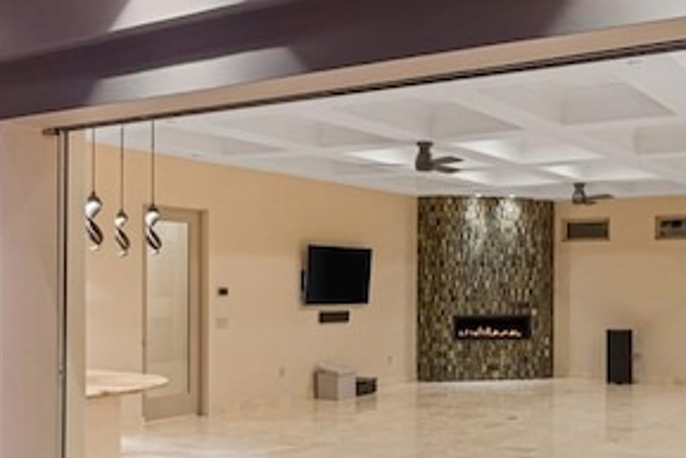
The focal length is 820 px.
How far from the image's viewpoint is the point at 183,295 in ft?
31.3

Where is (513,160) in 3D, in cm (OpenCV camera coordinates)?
(180, -72, 852)

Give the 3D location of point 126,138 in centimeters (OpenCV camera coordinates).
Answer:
(-199, -83, 829)

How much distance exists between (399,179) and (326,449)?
4.33m

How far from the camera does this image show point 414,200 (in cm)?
1254

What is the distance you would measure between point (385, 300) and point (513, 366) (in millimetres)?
2221

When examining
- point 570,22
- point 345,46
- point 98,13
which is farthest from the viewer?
point 98,13

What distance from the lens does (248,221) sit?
395 inches

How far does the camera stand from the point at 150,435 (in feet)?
27.5

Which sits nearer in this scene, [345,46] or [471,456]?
[345,46]

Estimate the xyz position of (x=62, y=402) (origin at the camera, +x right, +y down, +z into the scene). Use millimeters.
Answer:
(-1313, 837, 4174)

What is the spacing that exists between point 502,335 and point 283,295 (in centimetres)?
367

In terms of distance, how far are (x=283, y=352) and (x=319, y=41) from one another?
25.8ft

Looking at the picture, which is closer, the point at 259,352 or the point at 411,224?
the point at 259,352

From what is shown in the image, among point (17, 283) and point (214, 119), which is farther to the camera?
point (214, 119)

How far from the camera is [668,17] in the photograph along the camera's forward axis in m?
2.12

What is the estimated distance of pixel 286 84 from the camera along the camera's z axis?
3078mm

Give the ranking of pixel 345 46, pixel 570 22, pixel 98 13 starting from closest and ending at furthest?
pixel 570 22 → pixel 345 46 → pixel 98 13

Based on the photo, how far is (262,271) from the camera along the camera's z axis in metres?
10.2

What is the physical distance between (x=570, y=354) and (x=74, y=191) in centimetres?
965

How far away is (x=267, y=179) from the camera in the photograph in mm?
10249

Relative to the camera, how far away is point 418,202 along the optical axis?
12.5 meters

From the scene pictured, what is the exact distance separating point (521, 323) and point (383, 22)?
33.2 feet
